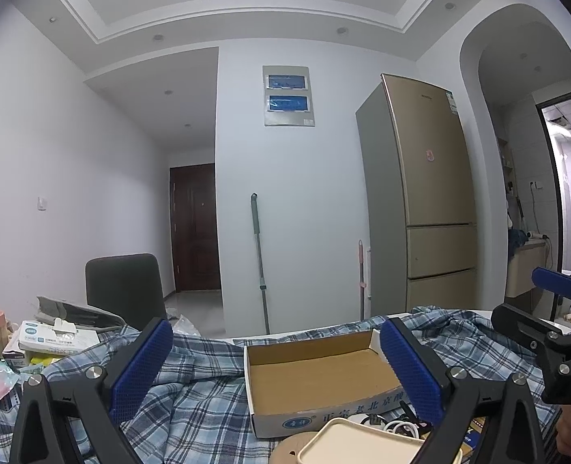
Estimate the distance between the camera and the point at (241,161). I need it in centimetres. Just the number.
148.5

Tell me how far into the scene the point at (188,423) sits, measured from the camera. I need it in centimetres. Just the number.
21.8

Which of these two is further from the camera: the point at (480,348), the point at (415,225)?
point at (415,225)

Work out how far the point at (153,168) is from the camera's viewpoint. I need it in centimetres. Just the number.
328.1

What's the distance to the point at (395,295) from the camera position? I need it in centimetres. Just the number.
121.4

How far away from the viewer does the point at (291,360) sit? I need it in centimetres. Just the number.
38.8

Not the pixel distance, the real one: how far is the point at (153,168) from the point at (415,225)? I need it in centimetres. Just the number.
352.9

